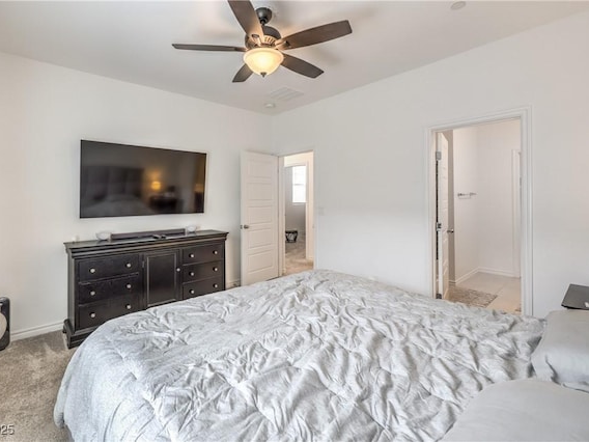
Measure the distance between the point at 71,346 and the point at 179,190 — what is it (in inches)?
78.8

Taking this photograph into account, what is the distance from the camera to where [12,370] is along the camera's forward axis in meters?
2.28

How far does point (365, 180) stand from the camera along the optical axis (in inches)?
147

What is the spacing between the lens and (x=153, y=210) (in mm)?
3590

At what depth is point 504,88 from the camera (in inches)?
106

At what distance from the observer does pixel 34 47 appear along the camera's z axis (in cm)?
263

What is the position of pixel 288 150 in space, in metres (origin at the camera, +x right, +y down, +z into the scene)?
(-0.10, -1.11, 4.73)

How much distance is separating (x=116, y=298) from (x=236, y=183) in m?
2.30

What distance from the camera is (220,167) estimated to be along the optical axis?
4.37m

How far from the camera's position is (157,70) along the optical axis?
314 cm

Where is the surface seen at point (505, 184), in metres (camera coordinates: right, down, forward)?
(3.52, -0.62, 5.08)

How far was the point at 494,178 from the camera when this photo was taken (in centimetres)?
517

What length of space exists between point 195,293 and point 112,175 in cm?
162

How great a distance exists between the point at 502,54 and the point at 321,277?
2.53m

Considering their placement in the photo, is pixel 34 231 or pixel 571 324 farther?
pixel 34 231

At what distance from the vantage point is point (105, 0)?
205 cm

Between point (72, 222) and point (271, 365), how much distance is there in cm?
308

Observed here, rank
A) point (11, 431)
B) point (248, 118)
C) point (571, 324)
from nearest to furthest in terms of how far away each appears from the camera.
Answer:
point (571, 324) → point (11, 431) → point (248, 118)

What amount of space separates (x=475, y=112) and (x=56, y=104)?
13.6ft

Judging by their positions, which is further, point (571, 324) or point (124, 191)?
point (124, 191)

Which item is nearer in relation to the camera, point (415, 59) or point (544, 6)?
point (544, 6)

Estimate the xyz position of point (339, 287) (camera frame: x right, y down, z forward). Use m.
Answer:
(0.32, 0.48, 2.16)

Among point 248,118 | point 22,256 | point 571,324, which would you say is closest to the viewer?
point 571,324
